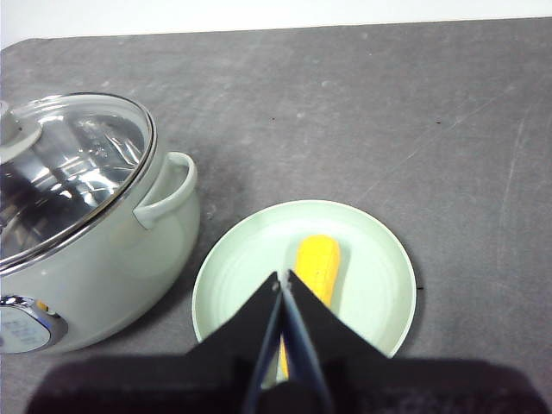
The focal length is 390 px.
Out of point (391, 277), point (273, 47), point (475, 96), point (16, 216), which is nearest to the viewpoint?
point (391, 277)

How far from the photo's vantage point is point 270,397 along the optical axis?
0.273 ft

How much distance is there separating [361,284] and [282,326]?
25.9 cm

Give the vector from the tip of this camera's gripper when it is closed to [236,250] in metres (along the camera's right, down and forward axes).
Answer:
(-0.048, 0.021, 0.272)

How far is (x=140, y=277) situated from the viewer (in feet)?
1.106

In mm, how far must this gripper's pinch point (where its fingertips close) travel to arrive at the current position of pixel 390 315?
233

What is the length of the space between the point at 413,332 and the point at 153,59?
71.0 cm

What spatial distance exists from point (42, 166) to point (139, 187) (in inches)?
7.67

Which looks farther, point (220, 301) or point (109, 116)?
point (109, 116)

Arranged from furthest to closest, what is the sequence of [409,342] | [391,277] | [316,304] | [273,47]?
[273,47], [391,277], [409,342], [316,304]

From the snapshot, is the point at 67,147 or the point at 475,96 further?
the point at 475,96

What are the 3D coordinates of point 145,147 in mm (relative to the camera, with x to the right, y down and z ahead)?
(-124, -53, 350)

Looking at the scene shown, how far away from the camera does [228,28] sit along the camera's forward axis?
81.0 centimetres

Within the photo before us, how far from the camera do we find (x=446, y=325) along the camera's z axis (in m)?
0.328

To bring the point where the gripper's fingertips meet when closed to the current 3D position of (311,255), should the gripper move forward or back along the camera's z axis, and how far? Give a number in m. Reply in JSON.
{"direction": "forward", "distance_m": 0.217}

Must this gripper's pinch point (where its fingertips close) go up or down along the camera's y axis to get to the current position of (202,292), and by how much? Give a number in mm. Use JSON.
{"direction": "down", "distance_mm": 57}

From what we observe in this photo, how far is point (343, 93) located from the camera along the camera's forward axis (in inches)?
22.99

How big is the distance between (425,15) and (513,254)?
49.5 centimetres

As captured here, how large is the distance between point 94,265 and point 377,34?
60.7 centimetres

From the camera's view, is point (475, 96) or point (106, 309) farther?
point (475, 96)

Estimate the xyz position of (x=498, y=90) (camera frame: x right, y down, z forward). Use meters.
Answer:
(0.288, -0.155, 0.523)

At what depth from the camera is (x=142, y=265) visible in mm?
335

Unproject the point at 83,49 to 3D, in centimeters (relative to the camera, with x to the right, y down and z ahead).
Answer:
(-45.1, -35.4, 88.2)

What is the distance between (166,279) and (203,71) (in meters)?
0.468

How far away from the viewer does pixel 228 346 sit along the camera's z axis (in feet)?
0.268

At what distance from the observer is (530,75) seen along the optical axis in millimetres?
531

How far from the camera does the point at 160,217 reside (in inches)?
13.11
